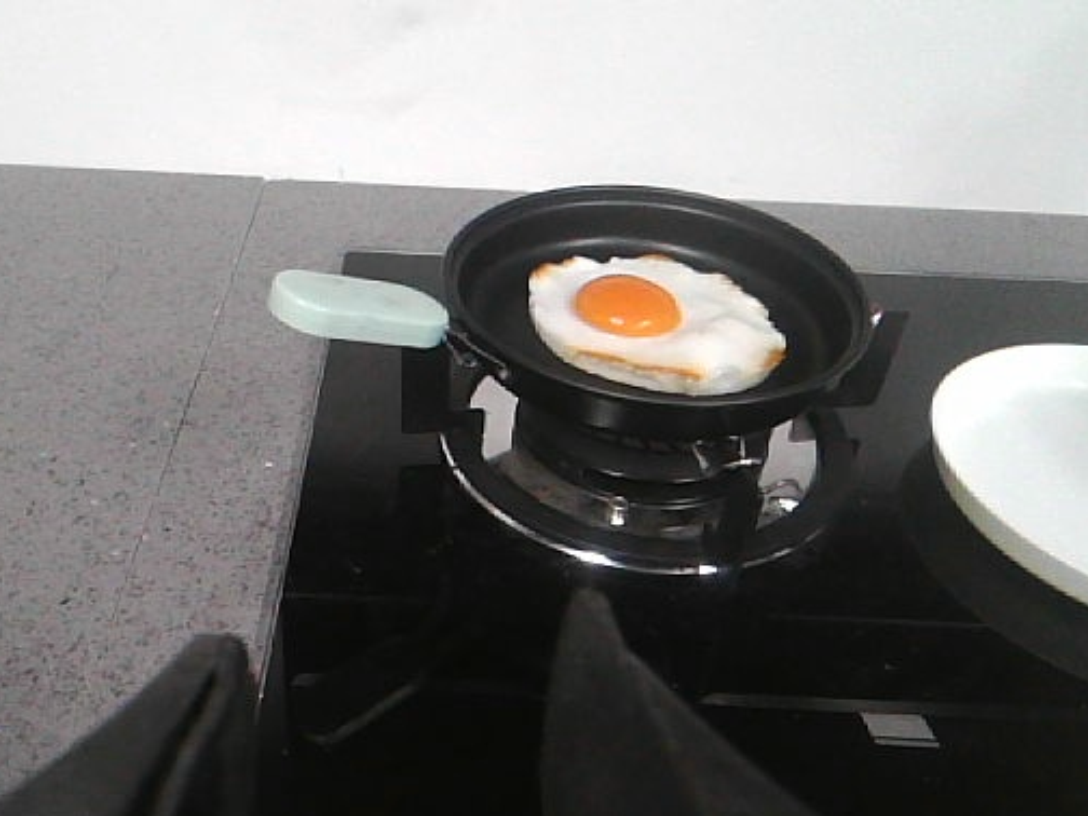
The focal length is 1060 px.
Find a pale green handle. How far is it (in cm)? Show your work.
Location: (357, 309)
Opposite edges: (268, 298), (448, 321)
Span in pixels = sqrt((448 - 268)^2 + (321 - 298)^2) = 181 px
Real span ≈ 6.2 cm
Depth = focal length * real span / span in pixels = 1060 * 6.2 / 181 = 36.3 cm
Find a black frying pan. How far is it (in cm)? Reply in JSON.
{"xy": [486, 277], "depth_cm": 44.1}
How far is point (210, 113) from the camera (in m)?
0.67
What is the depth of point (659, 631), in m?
0.39
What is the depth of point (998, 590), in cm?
40.9
